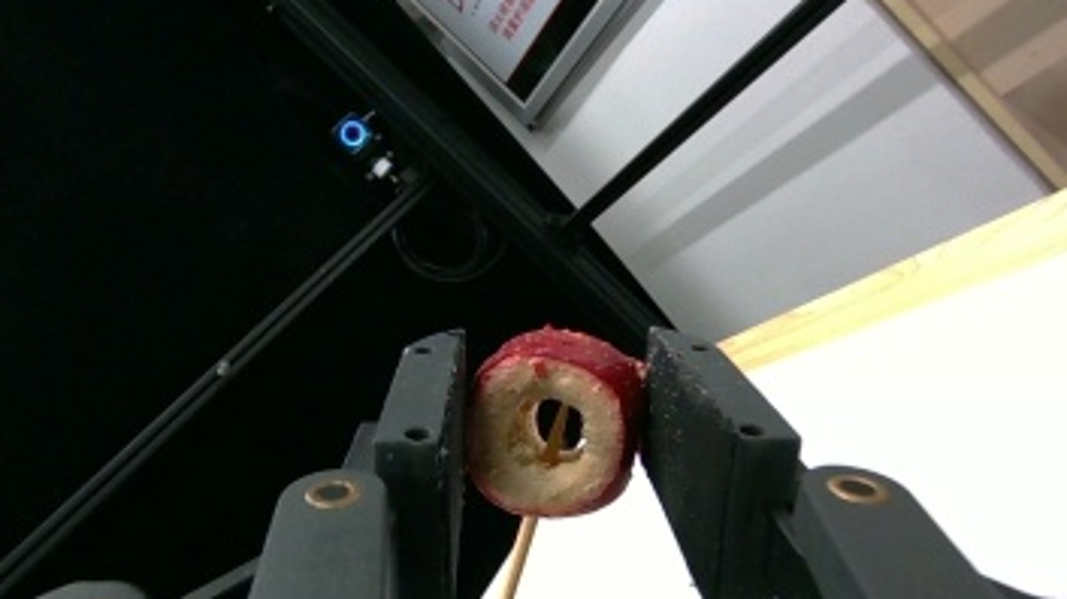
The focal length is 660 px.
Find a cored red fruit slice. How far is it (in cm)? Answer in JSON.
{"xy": [554, 367], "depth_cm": 8.4}
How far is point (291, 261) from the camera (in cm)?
132.8
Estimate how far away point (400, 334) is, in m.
1.395
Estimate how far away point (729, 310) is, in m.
1.682
